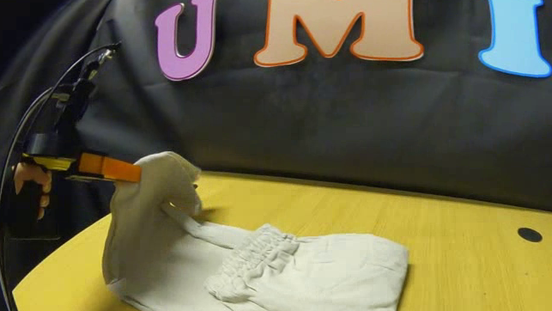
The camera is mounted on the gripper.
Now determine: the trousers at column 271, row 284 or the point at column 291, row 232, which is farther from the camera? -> the point at column 291, row 232
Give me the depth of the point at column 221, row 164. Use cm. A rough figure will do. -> 83cm
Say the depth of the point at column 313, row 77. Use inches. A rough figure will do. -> 24in
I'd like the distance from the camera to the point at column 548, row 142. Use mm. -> 372mm
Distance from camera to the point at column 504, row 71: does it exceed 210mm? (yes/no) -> yes
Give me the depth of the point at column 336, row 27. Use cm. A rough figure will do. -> 56cm
